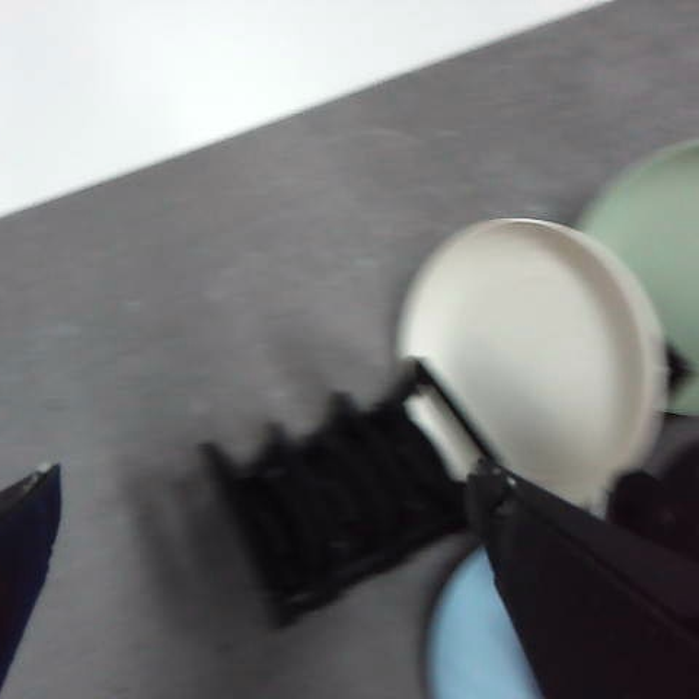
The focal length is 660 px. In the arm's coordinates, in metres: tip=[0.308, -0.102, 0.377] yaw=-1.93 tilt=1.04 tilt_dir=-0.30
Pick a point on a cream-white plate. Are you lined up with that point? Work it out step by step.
Cream-white plate: pixel (540, 356)
Where the gripper would land if it went straight down: below the picture
Offset right in the picture ≈ 0.164 m
Offset up in the picture ≈ 0.224 m
Picture right, in the arm's axes = (cos(yaw), sin(yaw)) = (cos(-1.93), sin(-1.93)) = (-0.352, -0.936)
Picture up, in the arm's axes = (-sin(yaw), cos(yaw)) = (0.936, -0.352)
Move = offset right × picture right + offset up × picture up = 0.164 × (-0.352, -0.936) + 0.224 × (0.936, -0.352) = (0.152, -0.232) m
New position = tip + move = (0.308, -0.102) + (0.152, -0.232) = (0.460, -0.334) m
Length of the move = √(0.152² + (-0.232)²) = 0.277 m
Lined up (within 0.02 m)? 0.277 ≥ 0.02, so no
